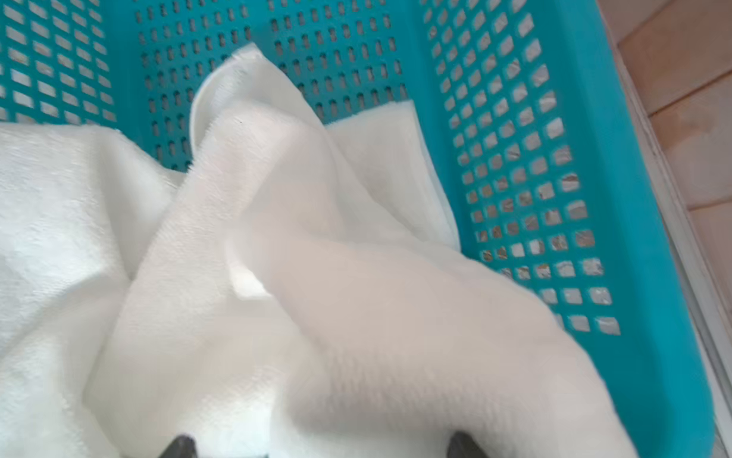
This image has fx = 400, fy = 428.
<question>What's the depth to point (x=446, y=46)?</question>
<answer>Point (x=446, y=46) sits about 23.0 cm away.</answer>
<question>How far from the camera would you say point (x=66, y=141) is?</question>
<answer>Point (x=66, y=141) sits about 15.6 cm away.</answer>
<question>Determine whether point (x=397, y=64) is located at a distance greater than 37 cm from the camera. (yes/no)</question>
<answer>no</answer>
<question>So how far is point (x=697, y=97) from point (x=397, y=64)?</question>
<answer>About 18.9 cm apart.</answer>
